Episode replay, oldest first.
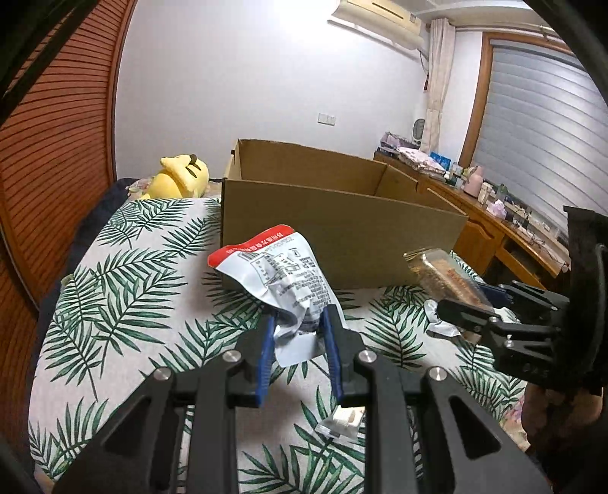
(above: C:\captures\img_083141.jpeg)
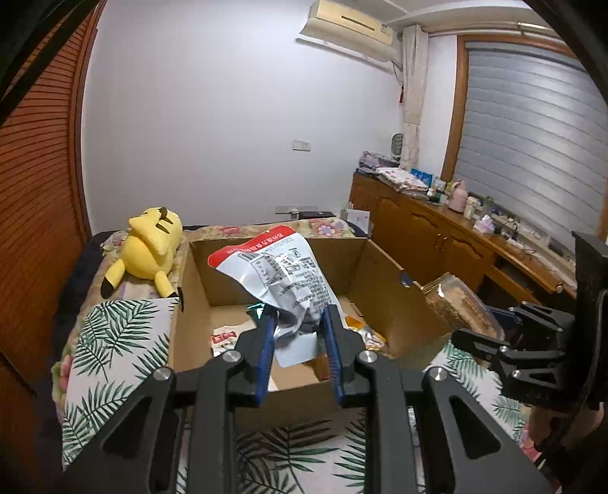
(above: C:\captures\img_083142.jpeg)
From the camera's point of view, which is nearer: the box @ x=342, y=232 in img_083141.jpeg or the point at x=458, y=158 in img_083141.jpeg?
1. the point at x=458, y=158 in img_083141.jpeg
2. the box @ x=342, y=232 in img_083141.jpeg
2

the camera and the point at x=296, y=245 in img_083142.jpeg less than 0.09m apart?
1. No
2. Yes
1

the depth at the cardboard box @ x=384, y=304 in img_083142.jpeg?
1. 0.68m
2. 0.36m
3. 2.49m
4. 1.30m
2

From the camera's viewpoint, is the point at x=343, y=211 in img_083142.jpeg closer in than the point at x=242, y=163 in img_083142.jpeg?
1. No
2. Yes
1

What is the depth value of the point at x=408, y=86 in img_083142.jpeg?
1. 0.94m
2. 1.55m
2

